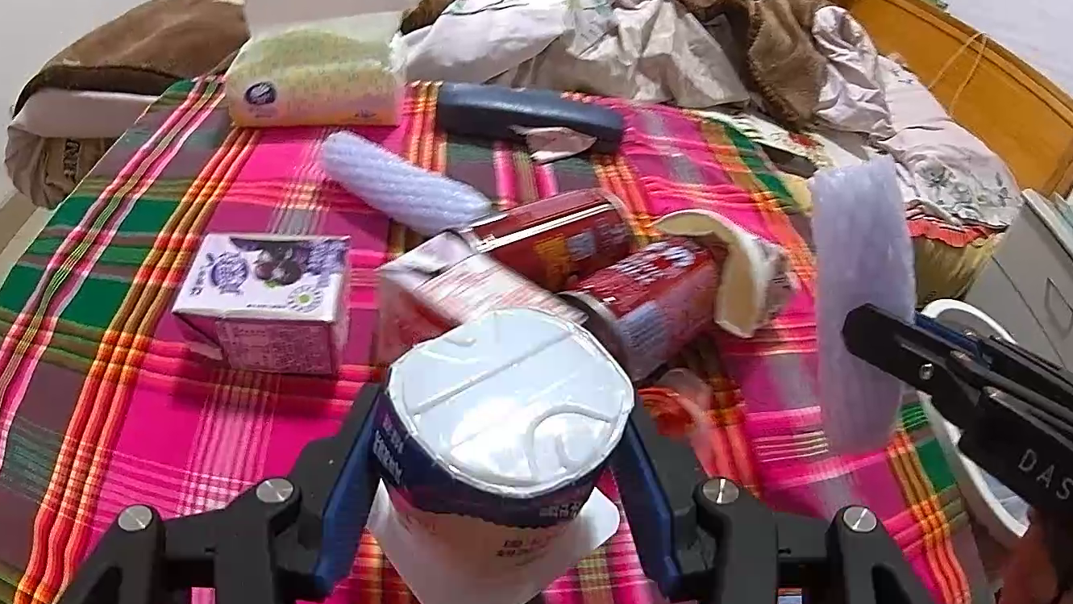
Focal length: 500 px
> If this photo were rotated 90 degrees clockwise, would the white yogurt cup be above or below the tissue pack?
below
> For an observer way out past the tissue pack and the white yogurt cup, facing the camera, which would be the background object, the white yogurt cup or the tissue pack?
the white yogurt cup
